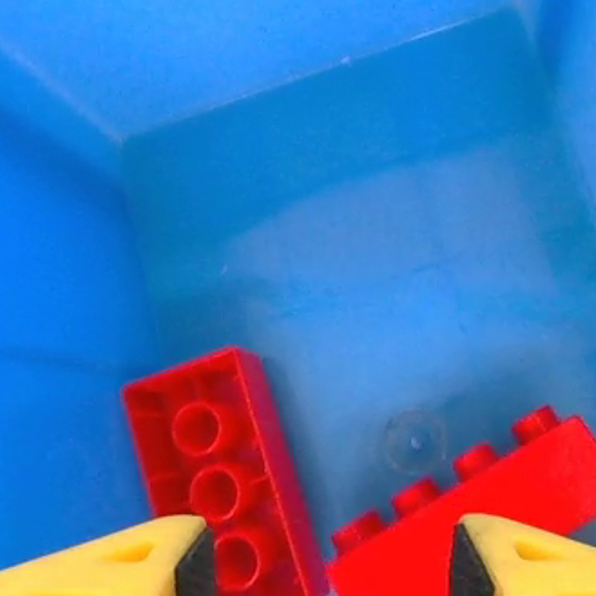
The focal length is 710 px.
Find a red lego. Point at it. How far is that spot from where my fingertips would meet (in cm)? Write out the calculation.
Where the fingertips would meet: pixel (332, 546), depth ≈ 9.3 cm
Red lego: pixel (203, 421), depth ≈ 17.3 cm
Ahead = object depth - fingertip depth = 17.3 - 9.3 = 8.0 cm
Right of the fingertips ≈ -3.1 cm
Down from the fingertips ≈ -0.1 cm
Total distance = √(ahead² + right² + down²) = √(8.0² + (-3.1)² + (-0.1)²) = 8.6 cm
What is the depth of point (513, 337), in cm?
18.5
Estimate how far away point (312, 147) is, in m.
0.206
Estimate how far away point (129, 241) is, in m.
0.202
